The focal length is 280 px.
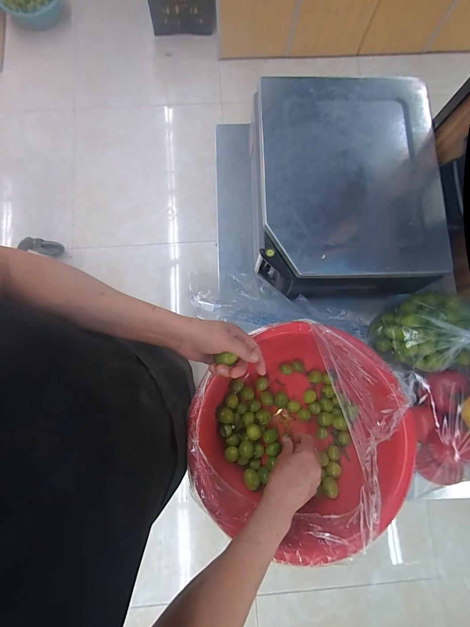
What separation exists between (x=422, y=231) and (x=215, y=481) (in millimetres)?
514

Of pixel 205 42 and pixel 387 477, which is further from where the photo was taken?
pixel 205 42

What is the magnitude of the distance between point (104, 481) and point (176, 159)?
64.96 inches

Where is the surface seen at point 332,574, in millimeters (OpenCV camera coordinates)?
(419, 1119, 1210)

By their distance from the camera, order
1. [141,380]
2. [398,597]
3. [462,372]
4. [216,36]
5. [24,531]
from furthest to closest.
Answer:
1. [216,36]
2. [398,597]
3. [462,372]
4. [141,380]
5. [24,531]

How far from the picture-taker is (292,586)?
3.989 feet

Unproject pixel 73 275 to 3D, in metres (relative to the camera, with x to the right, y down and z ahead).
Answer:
(-0.202, -0.047, 0.354)

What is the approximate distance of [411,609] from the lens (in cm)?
116.1

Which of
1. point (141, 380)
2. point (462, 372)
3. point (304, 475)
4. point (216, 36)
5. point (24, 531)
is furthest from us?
point (216, 36)

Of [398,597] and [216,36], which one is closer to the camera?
[398,597]

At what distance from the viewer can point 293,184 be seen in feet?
1.502

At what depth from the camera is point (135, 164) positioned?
1487mm

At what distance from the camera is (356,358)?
0.449 meters

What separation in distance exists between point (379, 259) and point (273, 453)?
0.380 m

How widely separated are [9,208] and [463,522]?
254.1cm

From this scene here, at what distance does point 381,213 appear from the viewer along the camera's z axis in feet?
1.495

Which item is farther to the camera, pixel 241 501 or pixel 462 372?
pixel 462 372

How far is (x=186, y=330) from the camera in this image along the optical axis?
0.381 m

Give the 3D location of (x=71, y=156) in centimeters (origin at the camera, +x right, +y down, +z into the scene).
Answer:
(-86.8, -83.7, 150.1)

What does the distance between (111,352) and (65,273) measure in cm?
12.7

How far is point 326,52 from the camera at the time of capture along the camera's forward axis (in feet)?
5.297

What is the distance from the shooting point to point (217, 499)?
41.8 centimetres

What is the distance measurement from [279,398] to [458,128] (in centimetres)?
67.1
